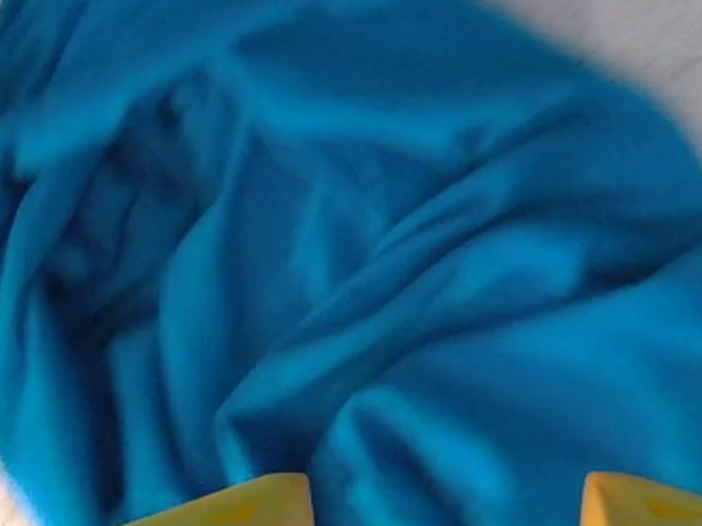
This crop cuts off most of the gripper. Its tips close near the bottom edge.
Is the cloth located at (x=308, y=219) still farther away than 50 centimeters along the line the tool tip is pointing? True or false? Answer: False.
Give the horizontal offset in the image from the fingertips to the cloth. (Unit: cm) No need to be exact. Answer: Left by 5 centimeters.
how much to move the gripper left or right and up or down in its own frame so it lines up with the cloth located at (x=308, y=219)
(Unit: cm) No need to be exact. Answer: Left by 5 centimeters / down by 5 centimeters.
